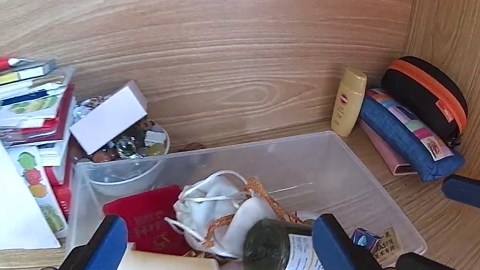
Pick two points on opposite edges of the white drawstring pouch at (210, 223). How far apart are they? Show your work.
Actual span ≈ 5.4 cm
Opposite edges: (189, 245), (244, 190)
Span in pixels = √((244 − 189)² + (245 − 190)²) = 78 px
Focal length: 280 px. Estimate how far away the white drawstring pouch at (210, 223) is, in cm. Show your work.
Distance from the camera = focal length × actual span ÷ span in pixels = 280 × 5.4 ÷ 78 = 19.4 cm
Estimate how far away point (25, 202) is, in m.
0.195
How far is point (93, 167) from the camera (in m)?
0.227
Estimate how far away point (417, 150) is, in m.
0.288
